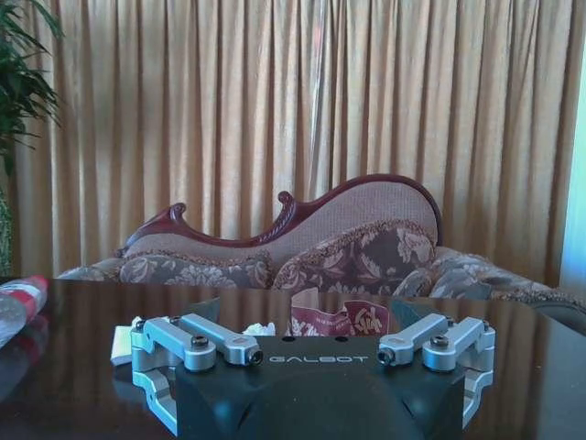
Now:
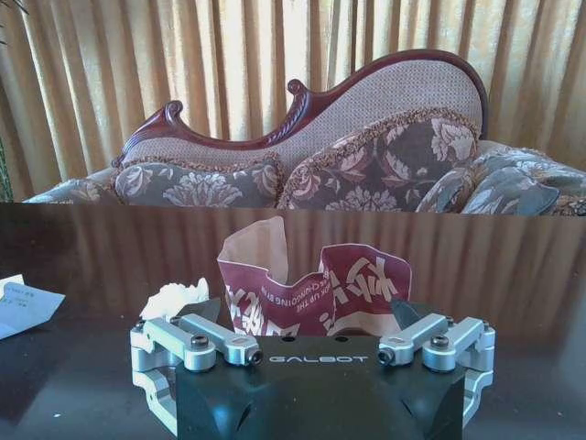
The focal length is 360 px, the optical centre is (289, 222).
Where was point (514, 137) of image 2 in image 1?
[466, 244]
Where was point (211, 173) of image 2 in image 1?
[209, 267]
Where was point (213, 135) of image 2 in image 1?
[208, 234]
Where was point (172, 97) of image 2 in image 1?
[171, 199]
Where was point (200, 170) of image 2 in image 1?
[199, 263]
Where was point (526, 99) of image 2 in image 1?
[472, 214]
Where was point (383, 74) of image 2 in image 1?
[356, 191]
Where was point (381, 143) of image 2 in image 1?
[357, 246]
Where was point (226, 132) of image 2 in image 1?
[218, 233]
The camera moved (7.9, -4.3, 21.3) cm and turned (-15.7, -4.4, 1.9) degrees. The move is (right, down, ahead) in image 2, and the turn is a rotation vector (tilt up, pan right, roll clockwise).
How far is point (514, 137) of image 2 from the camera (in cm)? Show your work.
In image 1: (466, 244)
Lens distortion: small
With the camera's turn undone = (466, 244) rotated by (15.7, 4.4, -1.9) degrees = (506, 136)
Parallax in x = 506 - 514 = -8 px, too small to triangulate
Depth by eye ≈ 204.4 cm
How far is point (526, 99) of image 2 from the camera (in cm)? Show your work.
In image 1: (472, 214)
Lens distortion: small
With the camera's turn undone = (472, 214) rotated by (15.7, 4.4, -1.9) degrees = (516, 102)
Parallax in x = 516 - 526 = -10 px
Pixels from centre = 516 - 289 = 227 px
Depth = (focal length · move right - pixels from centre · move ahead) / parallax = (360 · 7.9 - 227 · 21.3) / (-10) = (2844 - 4835.1) / (-10) = -1991.1 / (-10) = 199.1 cm
